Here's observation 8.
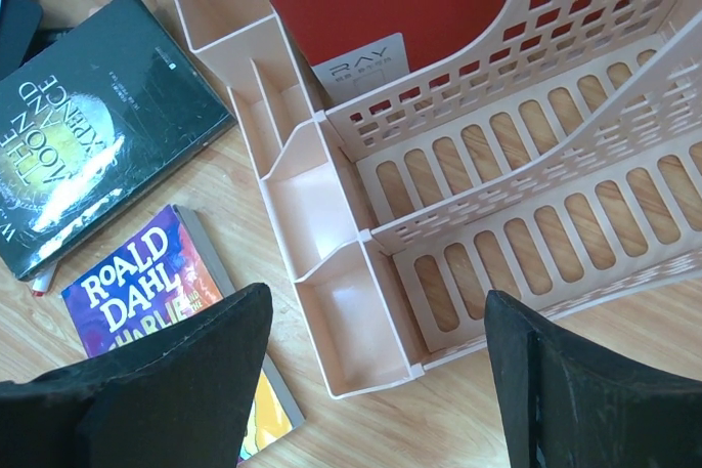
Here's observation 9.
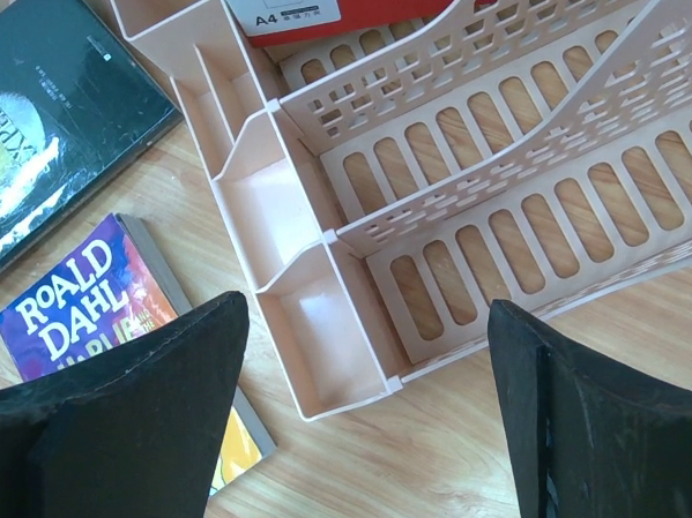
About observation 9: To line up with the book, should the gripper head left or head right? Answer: Left.
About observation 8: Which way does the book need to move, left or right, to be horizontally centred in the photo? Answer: Right.
